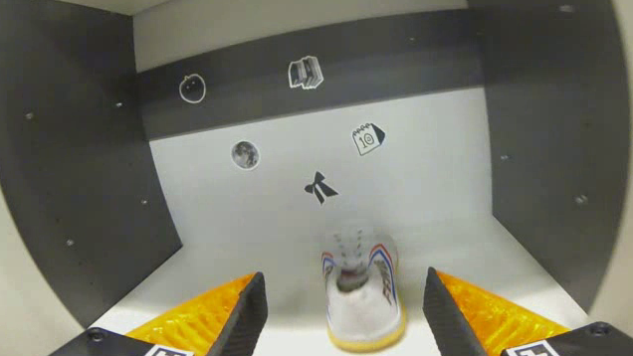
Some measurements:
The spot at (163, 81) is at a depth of 389 millimetres.
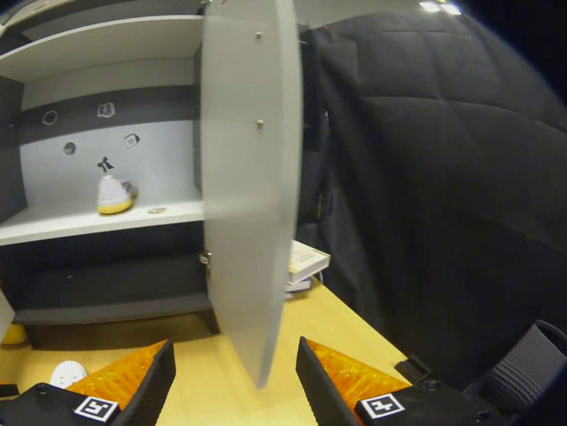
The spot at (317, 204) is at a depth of 1042 millimetres.
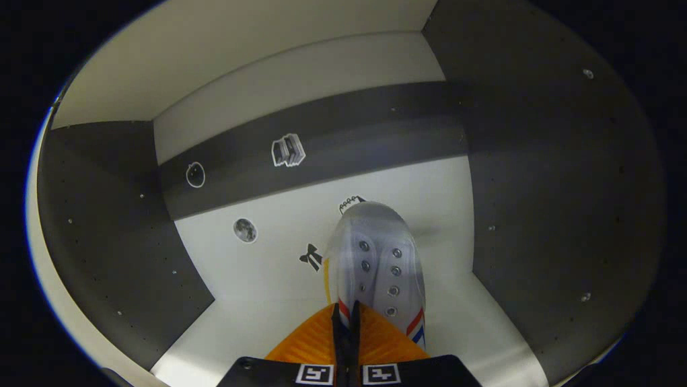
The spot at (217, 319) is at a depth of 242 millimetres.
